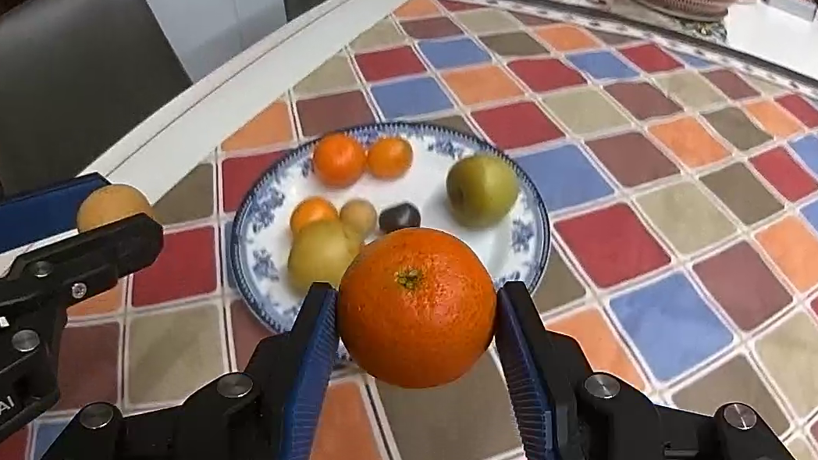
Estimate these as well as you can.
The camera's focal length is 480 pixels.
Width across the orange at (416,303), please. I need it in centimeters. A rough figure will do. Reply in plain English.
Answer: Width-wise, the orange at (416,303) comes in at 4 centimeters.
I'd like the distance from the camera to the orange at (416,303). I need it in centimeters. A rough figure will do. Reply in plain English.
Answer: The z-distance from the camera to the orange at (416,303) is 10 centimeters.
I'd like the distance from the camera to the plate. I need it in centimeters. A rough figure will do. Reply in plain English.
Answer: From where the picture was taken, the plate is about 31 centimeters away.
